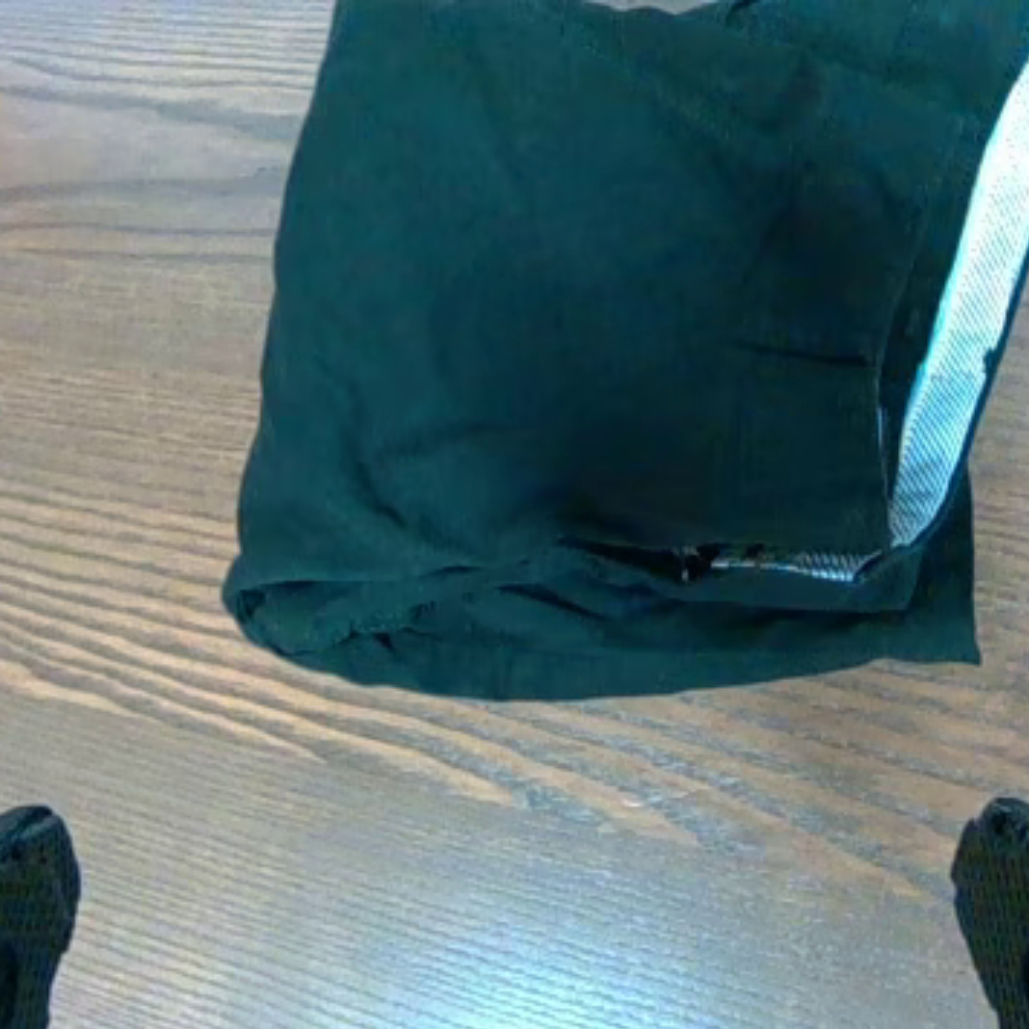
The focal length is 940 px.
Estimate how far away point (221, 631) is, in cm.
36.3
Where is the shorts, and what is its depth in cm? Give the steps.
Pixel: (570, 319)
Opposite edges: (272, 277), (992, 382)
Size in the image = sqrt((992 - 272)^2 + (382 - 277)^2) = 728 px
True size: about 25.2 cm
Depth = focal length * true size / size in the image = 940 * 25.2 / 728 = 32.5 cm
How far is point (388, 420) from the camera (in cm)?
31.4
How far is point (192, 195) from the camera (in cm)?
42.9
